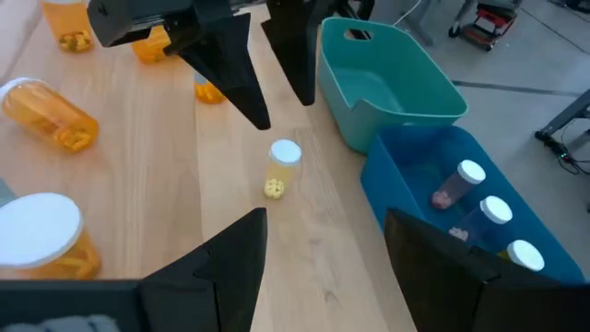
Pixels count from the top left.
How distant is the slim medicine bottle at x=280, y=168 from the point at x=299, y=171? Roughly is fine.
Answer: 0.07 metres.
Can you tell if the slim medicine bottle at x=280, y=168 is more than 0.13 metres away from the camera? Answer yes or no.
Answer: Yes.
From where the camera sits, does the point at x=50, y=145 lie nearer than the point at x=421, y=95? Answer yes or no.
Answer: Yes.
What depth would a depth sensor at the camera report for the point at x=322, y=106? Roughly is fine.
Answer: 0.41 metres.
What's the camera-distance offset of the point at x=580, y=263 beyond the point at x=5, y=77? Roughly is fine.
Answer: 1.18 metres.
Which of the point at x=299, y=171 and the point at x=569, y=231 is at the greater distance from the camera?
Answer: The point at x=569, y=231.
